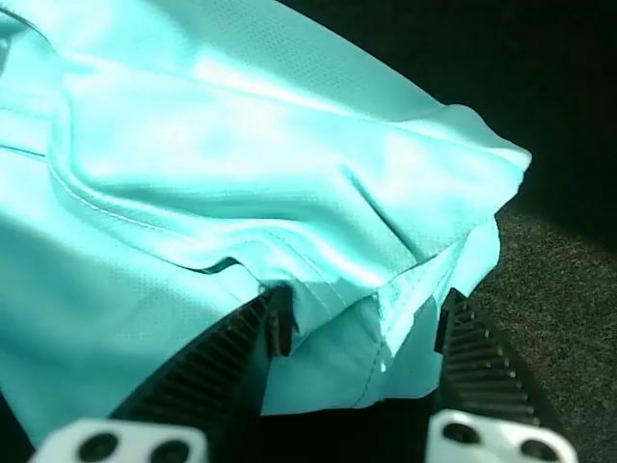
<question>Compute the depth of pixel (478, 61) in camera coordinates.</question>
<answer>6.1 inches</answer>
<question>Pixel (167, 170) is less than 9 inches from camera, true? (yes/no)</question>
<answer>yes</answer>
<question>In this picture, how far from the camera is pixel (502, 327)?</question>
<answer>6.9 inches</answer>
<question>Which of these two is further from the camera: the turquoise shirt at (193, 164), pixel (127, 434)?</question>
<answer>the turquoise shirt at (193, 164)</answer>
<question>Compute the depth of pixel (404, 18) in camera coordinates.</question>
<answer>6.0 inches</answer>
